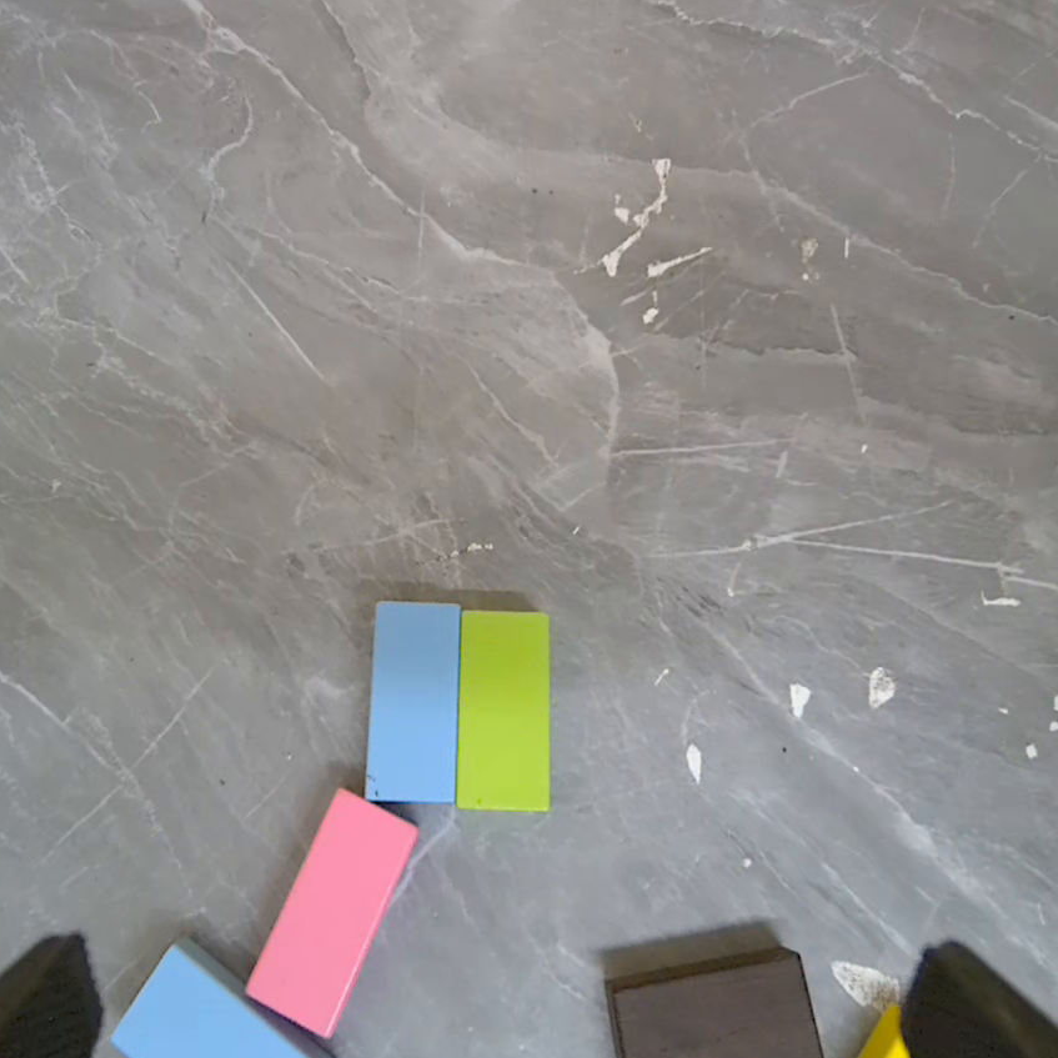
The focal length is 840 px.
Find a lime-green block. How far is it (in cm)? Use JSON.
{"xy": [505, 713], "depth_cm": 27.5}
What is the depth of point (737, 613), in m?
0.303
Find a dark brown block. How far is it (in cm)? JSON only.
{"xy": [713, 1022], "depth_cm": 25.0}
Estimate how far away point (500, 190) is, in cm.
35.5
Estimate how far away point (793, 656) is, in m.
0.299
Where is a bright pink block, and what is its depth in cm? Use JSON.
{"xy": [332, 909], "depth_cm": 25.5}
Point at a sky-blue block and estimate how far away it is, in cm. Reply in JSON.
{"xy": [414, 703], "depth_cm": 27.4}
